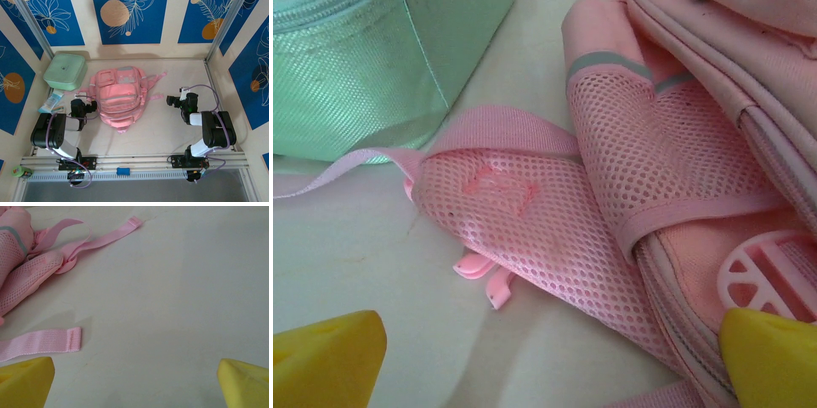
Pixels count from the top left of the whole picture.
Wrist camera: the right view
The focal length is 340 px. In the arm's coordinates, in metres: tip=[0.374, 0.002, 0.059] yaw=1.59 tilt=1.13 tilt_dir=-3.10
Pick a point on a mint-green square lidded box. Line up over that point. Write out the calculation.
Mint-green square lidded box: at (366, 67)
Spot straight below the gripper: (558, 363)
Error right in the picture ≈ -0.082 m
Error up in the picture ≈ 0.112 m
Picture right, in the arm's axes = (cos(yaw), sin(yaw)) = (cos(1.59), sin(1.59)) = (-0.019, 1.000)
Picture up, in the arm's axes = (-sin(yaw), cos(yaw)) = (-1.000, -0.019)
Move = error right * picture right + error up * picture up = -0.082 * (-0.019, 1.000) + 0.112 * (-1.000, -0.019) = (-0.110, -0.084) m
New position = tip + move = (0.374, 0.002) + (-0.110, -0.084) = (0.264, -0.082) m
Distance to move = sqrt((-0.110)^2 + (-0.084)^2) = 0.138 m
Already lined up (within 0.02 m)? 0.138 >= 0.02, so no
